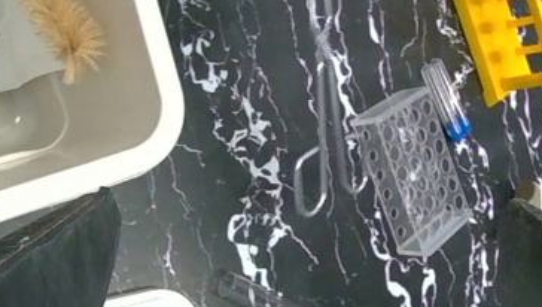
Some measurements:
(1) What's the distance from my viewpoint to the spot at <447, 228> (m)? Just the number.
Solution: 0.615
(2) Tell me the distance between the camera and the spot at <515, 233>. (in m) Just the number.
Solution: 0.131
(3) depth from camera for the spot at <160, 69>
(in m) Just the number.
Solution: 0.292
